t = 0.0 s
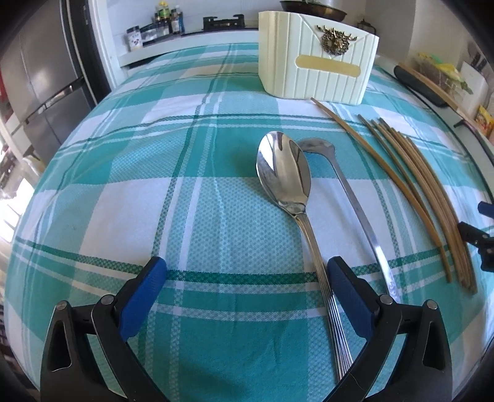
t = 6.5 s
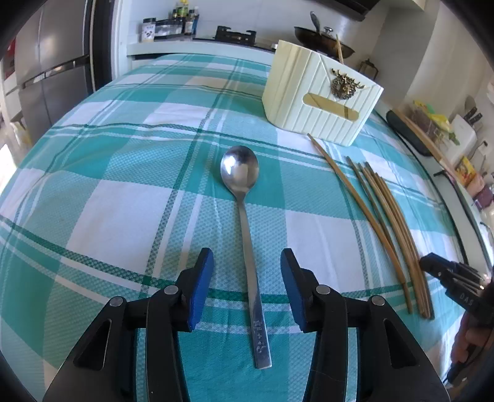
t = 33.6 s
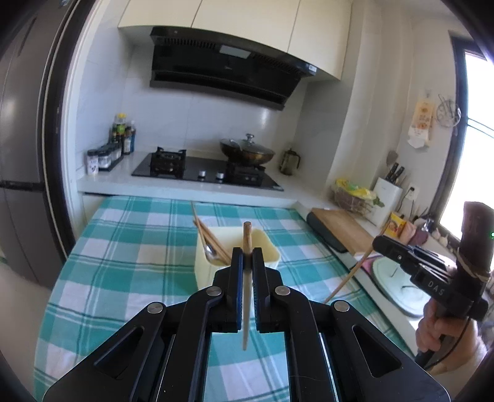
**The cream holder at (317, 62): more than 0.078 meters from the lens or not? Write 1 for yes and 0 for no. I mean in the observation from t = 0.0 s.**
1

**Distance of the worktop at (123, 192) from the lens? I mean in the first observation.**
approximately 0.143 meters

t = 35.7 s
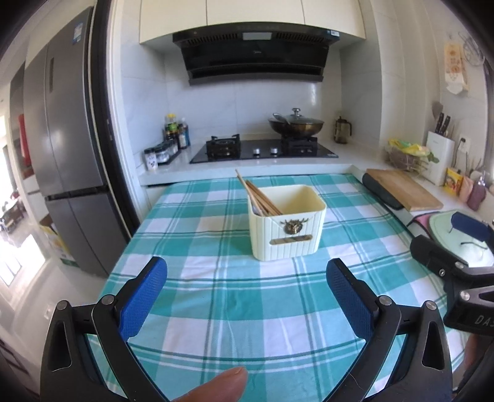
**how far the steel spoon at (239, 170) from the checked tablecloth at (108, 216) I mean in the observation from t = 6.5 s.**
approximately 0.118 meters

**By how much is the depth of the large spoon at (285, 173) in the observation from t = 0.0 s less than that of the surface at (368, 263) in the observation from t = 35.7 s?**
0.241 meters

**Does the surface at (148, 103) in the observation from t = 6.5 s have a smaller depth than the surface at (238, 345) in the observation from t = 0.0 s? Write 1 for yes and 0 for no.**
0

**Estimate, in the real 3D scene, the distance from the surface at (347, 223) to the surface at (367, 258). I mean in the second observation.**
approximately 0.042 meters

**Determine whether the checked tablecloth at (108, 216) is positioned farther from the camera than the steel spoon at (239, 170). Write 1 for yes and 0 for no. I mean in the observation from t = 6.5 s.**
0

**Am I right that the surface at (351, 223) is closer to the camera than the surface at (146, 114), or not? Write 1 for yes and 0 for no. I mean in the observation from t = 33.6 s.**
1

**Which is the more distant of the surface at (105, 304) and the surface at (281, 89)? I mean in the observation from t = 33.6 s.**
the surface at (281, 89)

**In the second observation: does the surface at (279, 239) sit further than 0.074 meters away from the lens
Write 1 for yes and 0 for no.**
1

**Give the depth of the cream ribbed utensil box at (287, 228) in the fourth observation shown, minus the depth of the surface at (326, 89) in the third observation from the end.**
0.171 meters

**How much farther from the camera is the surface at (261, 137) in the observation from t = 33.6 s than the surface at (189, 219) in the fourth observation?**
0.716 meters

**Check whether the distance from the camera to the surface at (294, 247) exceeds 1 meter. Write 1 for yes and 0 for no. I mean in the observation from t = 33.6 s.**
0

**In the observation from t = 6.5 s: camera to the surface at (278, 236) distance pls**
approximately 0.148 meters

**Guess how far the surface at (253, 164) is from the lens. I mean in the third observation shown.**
approximately 0.982 meters

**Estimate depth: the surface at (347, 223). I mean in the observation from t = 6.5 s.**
approximately 0.172 meters

